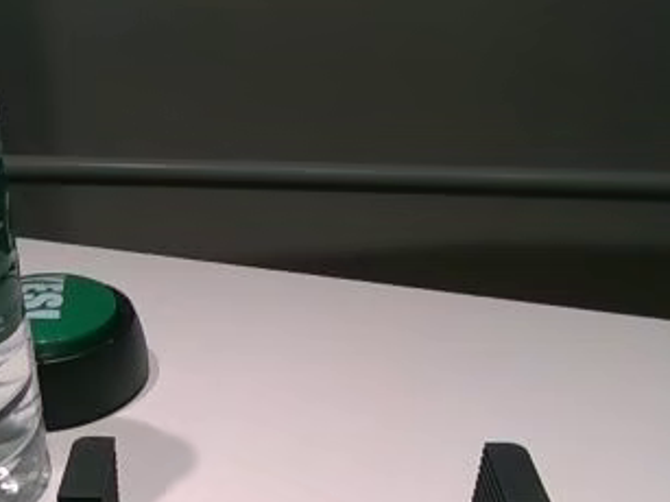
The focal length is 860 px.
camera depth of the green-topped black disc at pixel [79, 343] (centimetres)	32.5
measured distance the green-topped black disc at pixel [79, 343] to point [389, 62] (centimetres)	58.6
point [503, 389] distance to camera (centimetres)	36.5
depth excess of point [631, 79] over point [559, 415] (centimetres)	50.3
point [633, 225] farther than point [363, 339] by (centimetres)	51.8
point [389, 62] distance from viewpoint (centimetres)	85.0
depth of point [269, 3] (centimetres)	83.1
